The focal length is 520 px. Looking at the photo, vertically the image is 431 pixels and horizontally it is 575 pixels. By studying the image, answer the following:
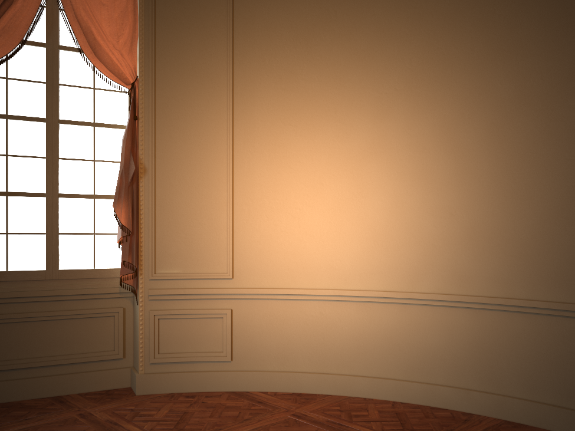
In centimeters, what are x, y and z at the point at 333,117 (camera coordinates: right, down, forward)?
(39, -83, 445)

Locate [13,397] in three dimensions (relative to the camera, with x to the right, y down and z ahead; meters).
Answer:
(-2.21, 1.47, 4.26)

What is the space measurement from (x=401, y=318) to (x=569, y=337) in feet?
4.04

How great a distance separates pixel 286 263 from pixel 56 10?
2.86 meters

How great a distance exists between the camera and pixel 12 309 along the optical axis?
14.1 ft

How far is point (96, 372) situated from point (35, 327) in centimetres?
63

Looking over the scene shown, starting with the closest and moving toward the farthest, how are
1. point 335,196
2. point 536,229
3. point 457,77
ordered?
point 536,229, point 457,77, point 335,196

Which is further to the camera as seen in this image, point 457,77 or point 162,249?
point 162,249

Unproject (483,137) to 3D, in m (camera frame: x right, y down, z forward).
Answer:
(1.47, -0.58, 3.89)

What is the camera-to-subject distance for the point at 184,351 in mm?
4490

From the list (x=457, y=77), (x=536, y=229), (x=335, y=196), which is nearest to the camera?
(x=536, y=229)

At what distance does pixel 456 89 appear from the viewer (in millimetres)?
4029

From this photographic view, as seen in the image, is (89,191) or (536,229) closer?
(536,229)

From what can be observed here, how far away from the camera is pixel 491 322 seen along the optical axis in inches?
150

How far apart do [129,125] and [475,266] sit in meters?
3.00

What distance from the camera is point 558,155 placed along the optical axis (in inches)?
139

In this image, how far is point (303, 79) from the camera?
14.8ft

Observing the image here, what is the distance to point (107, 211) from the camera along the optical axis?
4.64 metres

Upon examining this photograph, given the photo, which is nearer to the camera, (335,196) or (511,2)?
(511,2)

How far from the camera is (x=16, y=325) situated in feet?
14.2

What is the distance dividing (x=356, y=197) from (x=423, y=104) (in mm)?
908

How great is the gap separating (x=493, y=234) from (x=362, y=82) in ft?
5.38

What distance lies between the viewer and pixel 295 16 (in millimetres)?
4558
